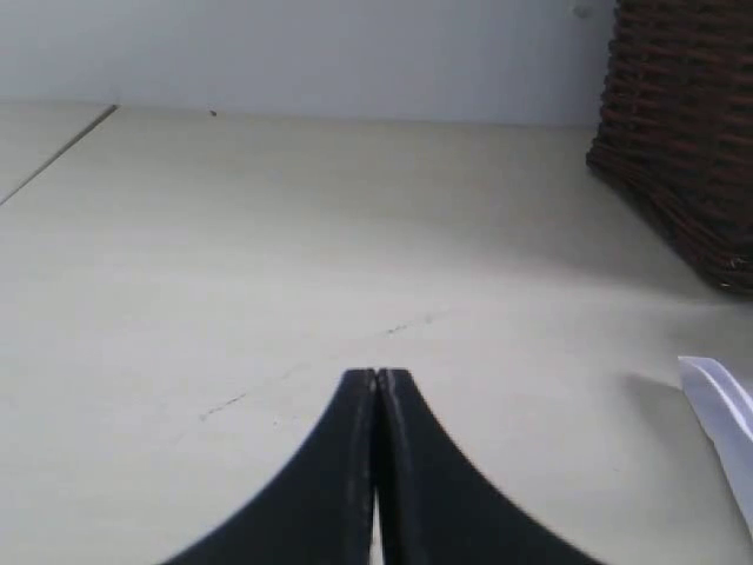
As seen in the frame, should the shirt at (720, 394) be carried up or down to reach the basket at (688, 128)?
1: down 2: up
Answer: 2
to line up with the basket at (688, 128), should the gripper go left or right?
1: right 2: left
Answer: 1
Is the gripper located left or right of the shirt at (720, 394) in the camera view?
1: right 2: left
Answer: 2
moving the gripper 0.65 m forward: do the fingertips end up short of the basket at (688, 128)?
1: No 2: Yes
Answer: 1
